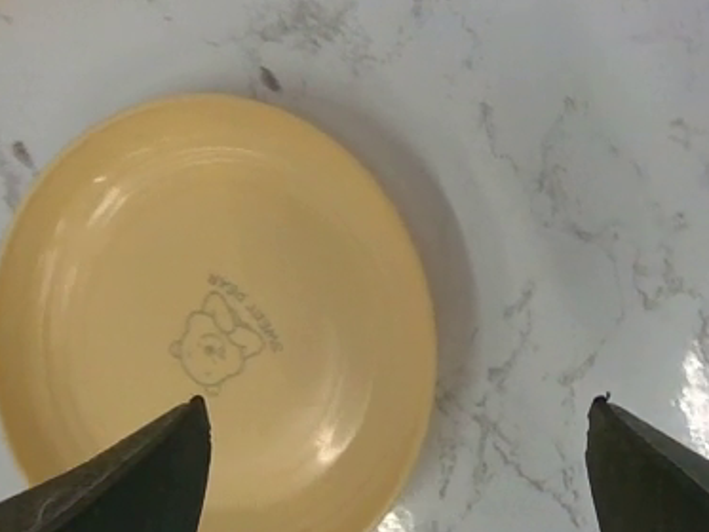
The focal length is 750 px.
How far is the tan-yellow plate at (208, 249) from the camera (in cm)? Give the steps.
Physical span: about 19.3 cm
Opposite edges: (23, 203), (412, 467)
Span in the image = sqrt((412 - 23)^2 + (467 - 203)^2) = 470 px
Depth = focal length * physical span / span in the image = 750 * 19.3 / 470 = 30.8 cm
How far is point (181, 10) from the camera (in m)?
0.32
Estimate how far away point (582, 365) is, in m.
0.28
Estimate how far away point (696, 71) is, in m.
0.26
